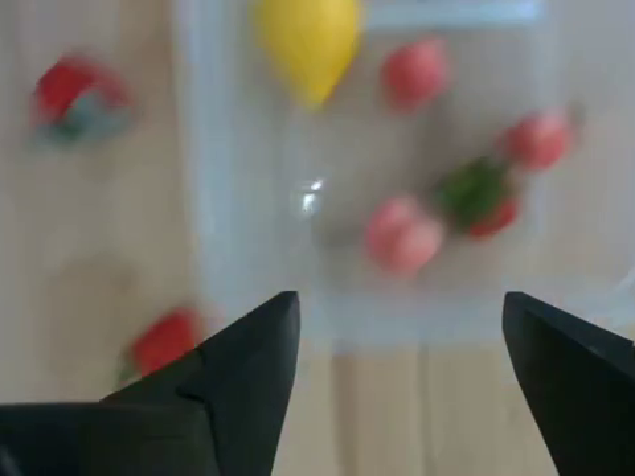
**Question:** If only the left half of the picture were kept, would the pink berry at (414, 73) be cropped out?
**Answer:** yes

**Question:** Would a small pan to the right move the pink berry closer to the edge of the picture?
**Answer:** no

